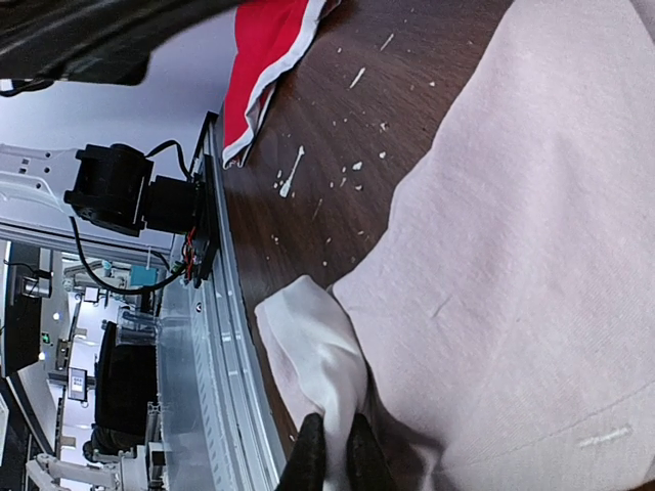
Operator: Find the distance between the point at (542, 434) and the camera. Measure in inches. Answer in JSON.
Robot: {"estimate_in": 2.2}
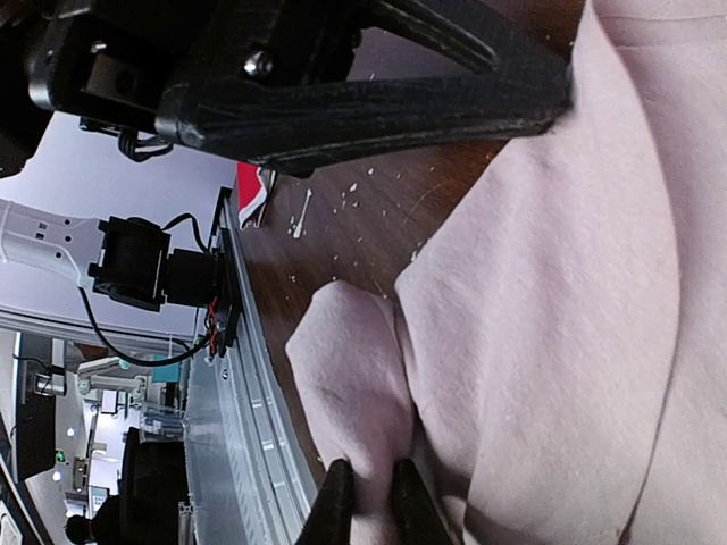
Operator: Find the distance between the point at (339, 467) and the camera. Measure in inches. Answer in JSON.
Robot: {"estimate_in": 3.3}
